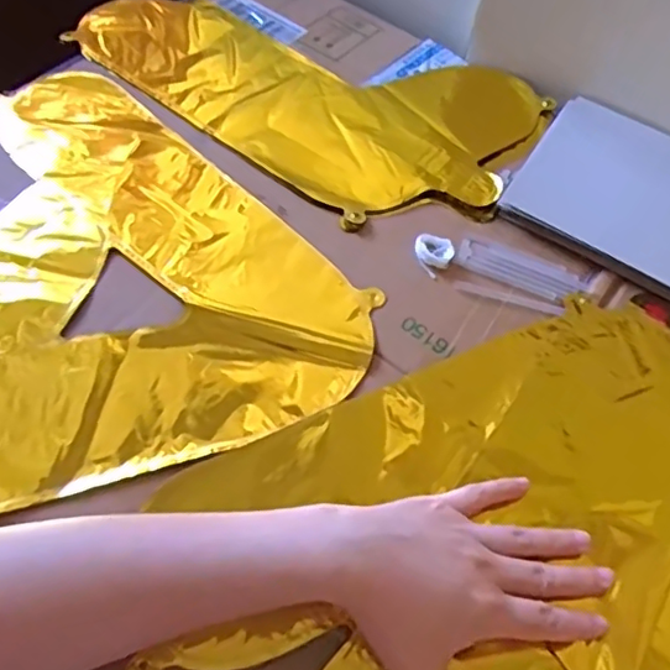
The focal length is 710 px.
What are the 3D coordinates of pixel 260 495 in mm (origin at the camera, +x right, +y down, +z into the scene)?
(-43, 90, 420)

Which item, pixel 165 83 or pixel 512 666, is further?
pixel 165 83

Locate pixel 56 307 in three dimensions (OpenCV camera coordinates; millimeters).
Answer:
(-187, -20, 478)

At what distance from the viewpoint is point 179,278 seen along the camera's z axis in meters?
0.50

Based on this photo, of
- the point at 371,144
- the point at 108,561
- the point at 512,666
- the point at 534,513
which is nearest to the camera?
the point at 108,561

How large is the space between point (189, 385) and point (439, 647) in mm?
208

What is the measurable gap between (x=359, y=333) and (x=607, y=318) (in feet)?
0.60

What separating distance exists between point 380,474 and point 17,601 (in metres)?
0.20

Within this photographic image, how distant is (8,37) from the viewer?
2.870 ft

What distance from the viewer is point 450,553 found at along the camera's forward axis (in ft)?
1.24

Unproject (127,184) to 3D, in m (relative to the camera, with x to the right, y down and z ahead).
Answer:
(-0.161, -0.117, 0.542)

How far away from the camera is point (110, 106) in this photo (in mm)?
589

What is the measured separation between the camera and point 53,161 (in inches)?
22.76

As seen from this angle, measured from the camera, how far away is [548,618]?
0.39 m

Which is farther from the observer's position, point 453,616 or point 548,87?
point 548,87

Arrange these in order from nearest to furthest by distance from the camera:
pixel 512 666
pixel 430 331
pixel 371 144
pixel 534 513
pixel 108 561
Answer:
pixel 108 561 → pixel 512 666 → pixel 534 513 → pixel 430 331 → pixel 371 144

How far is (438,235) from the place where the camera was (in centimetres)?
53.3

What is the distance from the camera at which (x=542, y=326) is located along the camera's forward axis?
0.50 meters

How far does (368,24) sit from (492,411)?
439 millimetres

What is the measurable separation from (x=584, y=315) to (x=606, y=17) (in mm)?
277

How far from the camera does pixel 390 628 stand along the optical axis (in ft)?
1.20

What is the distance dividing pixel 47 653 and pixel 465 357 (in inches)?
11.45

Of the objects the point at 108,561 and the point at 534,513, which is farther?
the point at 534,513
